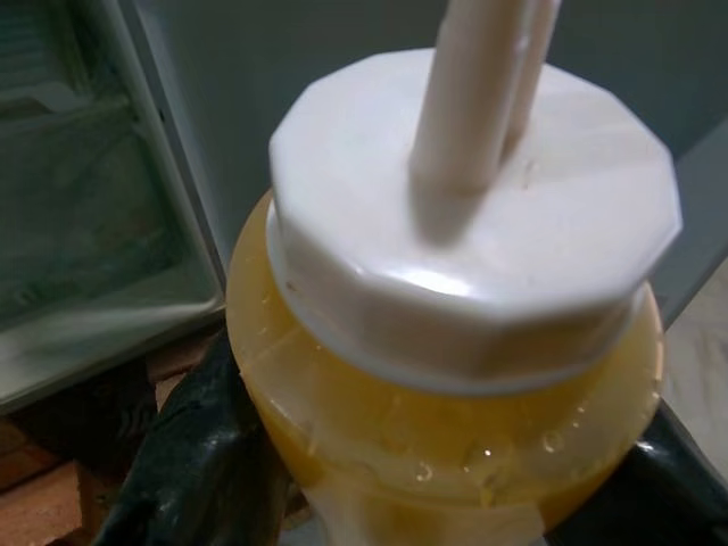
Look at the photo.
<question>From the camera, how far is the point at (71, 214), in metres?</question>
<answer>0.479</answer>
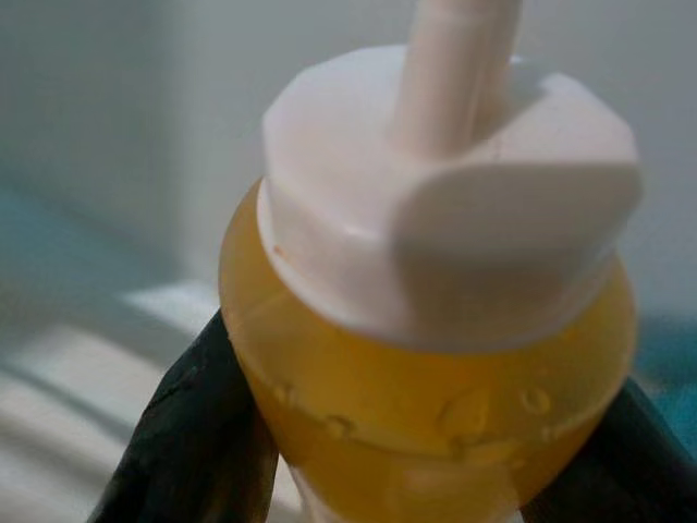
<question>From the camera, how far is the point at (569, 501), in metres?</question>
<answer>0.064</answer>
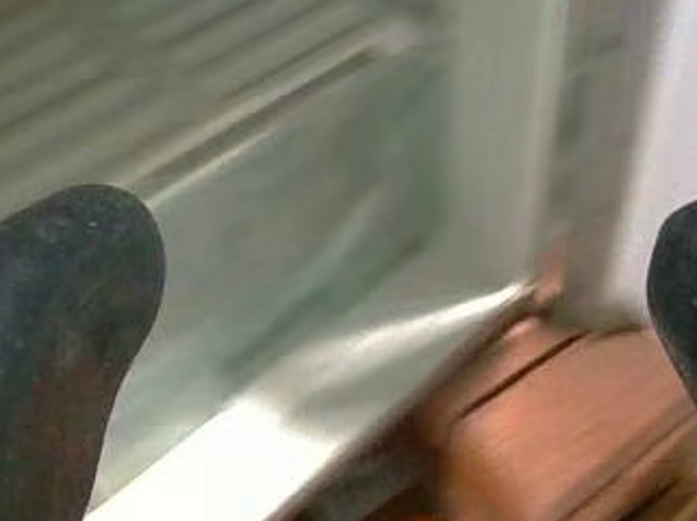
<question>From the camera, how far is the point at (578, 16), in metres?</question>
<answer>0.522</answer>
